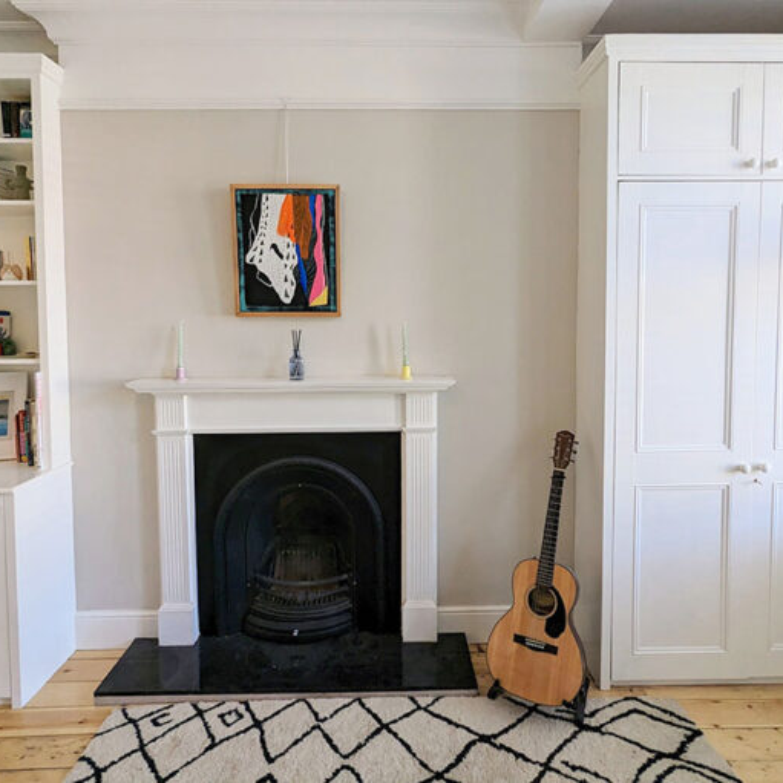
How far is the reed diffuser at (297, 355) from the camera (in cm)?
287.7
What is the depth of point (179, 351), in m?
2.886
